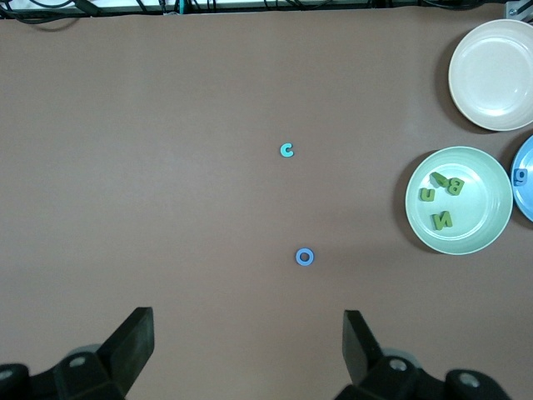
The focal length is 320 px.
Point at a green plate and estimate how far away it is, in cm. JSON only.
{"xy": [478, 206], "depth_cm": 60.6}
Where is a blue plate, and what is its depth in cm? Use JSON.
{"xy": [520, 196], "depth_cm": 59.8}
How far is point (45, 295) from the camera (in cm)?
61.0
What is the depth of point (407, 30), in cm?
60.0
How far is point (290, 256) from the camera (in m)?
0.612
